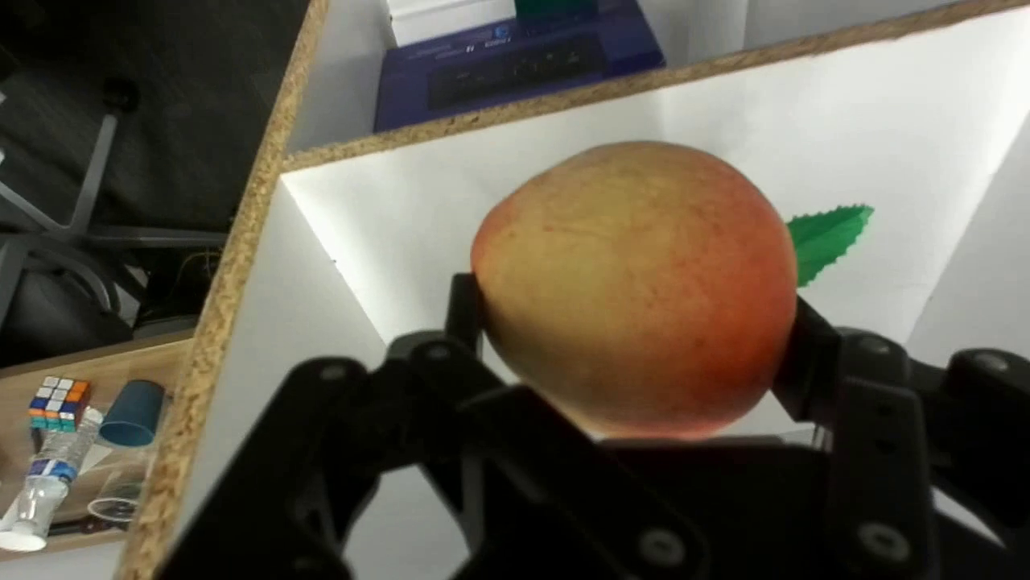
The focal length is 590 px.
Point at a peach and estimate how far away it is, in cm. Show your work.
Position in the image: (634, 267)
Endpoints: (478, 284), (795, 294)
Apparent size = √((795 − 478)² + (294 − 284)²) = 317 px
Actual size ≈ 7.3 cm
Distance from the camera = focal length × actual size / apparent size = 590 × 7.3 / 317 = 13.6 cm
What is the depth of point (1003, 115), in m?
0.200
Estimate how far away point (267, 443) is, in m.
0.092
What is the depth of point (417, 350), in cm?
11.6
